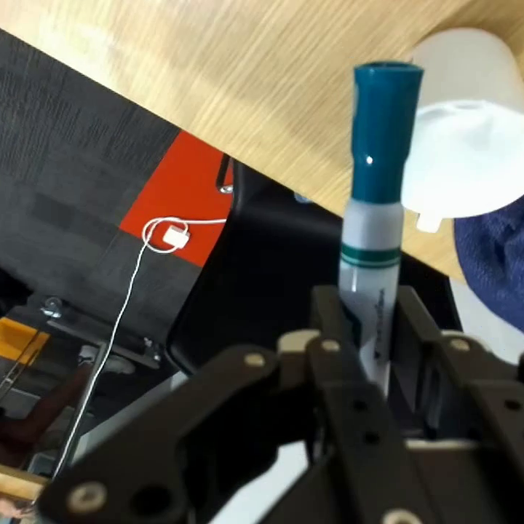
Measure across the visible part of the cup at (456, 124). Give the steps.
Actual size: about 11.6 cm
Endpoints: (425, 39), (489, 212)
Apparent size = sqrt((489 - 425)^2 + (212 - 39)^2) = 184 px
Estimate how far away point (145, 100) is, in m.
0.422
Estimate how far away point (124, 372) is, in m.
2.817
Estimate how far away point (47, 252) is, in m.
2.054
